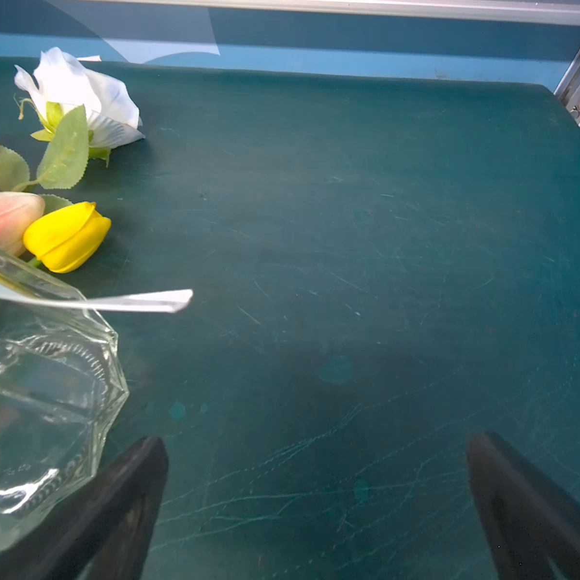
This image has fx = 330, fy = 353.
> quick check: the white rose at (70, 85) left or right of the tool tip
left
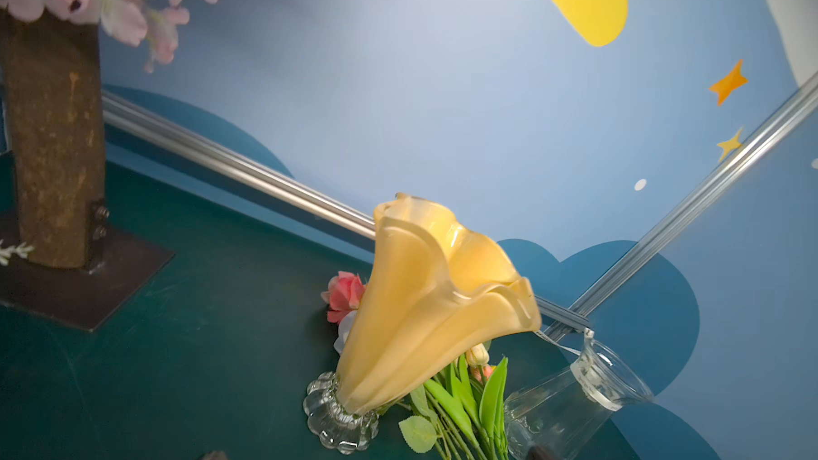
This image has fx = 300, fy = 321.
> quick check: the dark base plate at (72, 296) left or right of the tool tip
left
